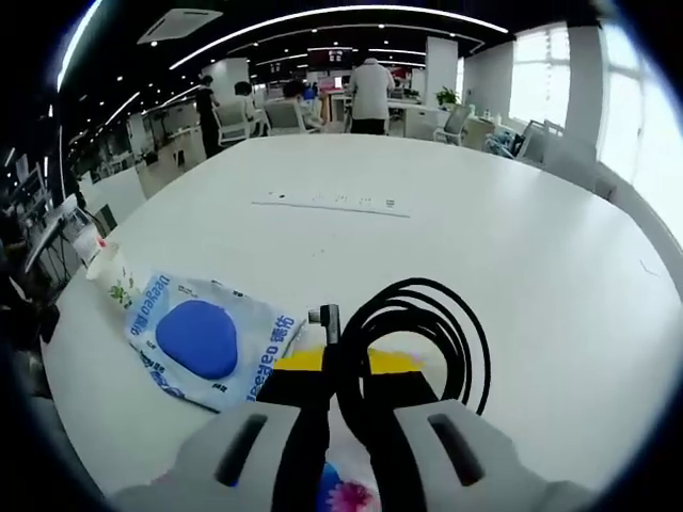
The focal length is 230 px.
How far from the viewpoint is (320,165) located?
1.761ft

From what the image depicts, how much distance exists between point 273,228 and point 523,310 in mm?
358

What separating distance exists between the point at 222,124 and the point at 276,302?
10.337 feet

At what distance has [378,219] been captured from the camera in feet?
1.114

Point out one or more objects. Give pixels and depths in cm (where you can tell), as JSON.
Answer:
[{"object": "cup", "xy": [114, 280]}, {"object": "wipes pack", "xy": [208, 339], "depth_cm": 17.4}, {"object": "coiled black cable", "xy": [427, 331]}]

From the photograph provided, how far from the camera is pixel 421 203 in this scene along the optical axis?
0.378 metres

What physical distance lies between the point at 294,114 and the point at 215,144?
194.1cm

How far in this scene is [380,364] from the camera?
0.088 m

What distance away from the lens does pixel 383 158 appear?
574 mm

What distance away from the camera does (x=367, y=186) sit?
434 mm

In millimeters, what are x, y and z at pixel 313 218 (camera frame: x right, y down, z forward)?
(-51, -52, 348)

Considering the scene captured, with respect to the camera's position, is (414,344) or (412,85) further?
(412,85)

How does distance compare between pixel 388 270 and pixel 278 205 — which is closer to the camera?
pixel 388 270

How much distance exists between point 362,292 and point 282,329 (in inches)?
3.62

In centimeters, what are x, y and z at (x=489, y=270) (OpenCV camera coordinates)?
(18.5, 2.5, 24.9)

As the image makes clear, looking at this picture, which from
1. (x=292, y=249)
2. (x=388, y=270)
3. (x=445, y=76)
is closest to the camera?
(x=388, y=270)

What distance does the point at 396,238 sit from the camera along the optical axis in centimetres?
30.3

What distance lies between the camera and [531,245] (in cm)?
28.4
